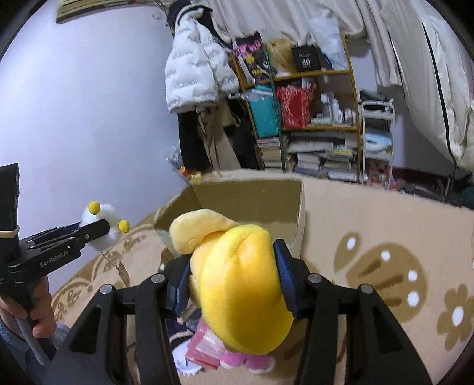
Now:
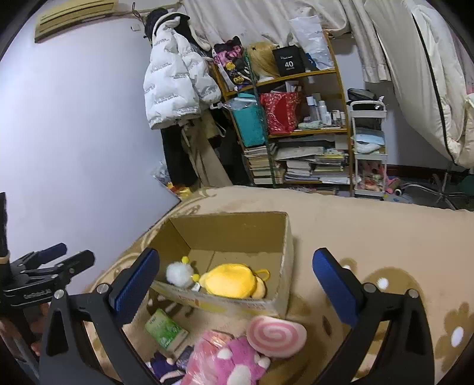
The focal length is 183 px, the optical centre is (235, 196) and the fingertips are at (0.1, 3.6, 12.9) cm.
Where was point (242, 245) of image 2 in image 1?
[258, 213]
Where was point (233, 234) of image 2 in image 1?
[251, 201]
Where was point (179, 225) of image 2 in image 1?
[199, 192]
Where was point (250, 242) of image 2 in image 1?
[266, 210]
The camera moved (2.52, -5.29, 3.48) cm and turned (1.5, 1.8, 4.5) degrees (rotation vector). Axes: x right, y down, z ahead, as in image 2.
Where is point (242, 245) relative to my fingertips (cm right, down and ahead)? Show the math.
In image 1: (258, 213)
Lens distortion: small
Corrected for the turn = (258, 213) rotated by (-1.5, -1.8, -4.5) degrees = (254, 216)
Disparity in y = 216 − 245 = -29 px
Pixels from centre = 216 − 196 = 20 px
Depth = (focal length × move down − pixels from centre × move ahead) ÷ disparity = (183 × (-5.29) − 20 × 3.48) ÷ (-29) = (-968.07 − 69.6) ÷ (-29) = -1037.67 ÷ (-29) = 35.8 cm
Right of the camera ≈ 1.3 cm
Down from the camera ≈ 9.9 cm
Offset = (right, down, depth) − fingertips = (1.3, 9.9, 35.8) − (0.1, 3.6, 12.9) = (1.2, 6.3, 22.9) cm
Between the fingers? no
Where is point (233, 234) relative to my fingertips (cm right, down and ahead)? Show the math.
In image 1: (251, 201)
Lens distortion: small
Corrected for the turn = (251, 201) rotated by (-1.5, -1.8, -4.5) degrees = (246, 205)
Disparity in y = 205 − 234 = -29 px
Pixels from centre = 205 − 196 = 9 px
Depth = (focal length × move down − pixels from centre × move ahead) ÷ disparity = (183 × (-5.29) − 9 × 3.48) ÷ (-29) = (-968.07 − 31.32) ÷ (-29) = -999.39 ÷ (-29) = 34.5 cm
Right of the camera = (x − centre x) × depth ÷ focal length = (233 − 235) × 34.5 ÷ 183 = -0.4 cm
Down from the camera = (y − centre y) × depth ÷ focal length = (234 − 196) × 34.5 ÷ 183 = 7.2 cm
Offset = (right, down, depth) − fingertips = (-0.4, 7.2, 34.5) − (0.1, 3.6, 12.9) = (-0.5, 3.6, 21.6) cm
Between the fingers? no
